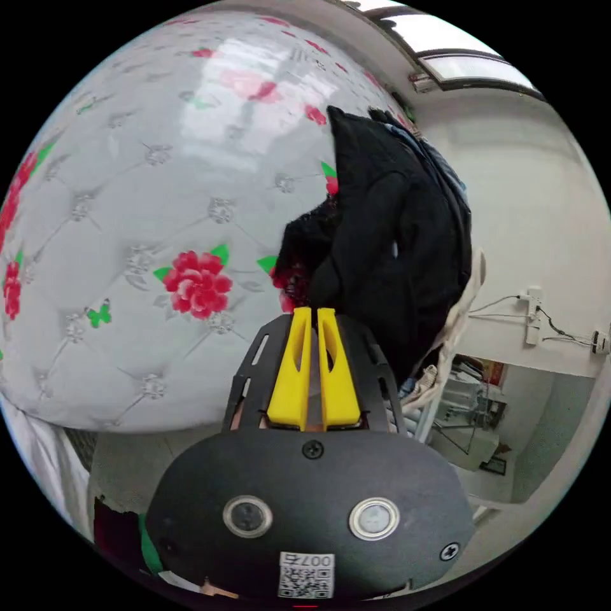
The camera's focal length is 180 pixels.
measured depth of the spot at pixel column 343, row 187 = 11.2 inches.
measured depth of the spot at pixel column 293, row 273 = 9.5 inches.
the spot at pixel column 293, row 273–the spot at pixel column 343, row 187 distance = 8.1 inches.
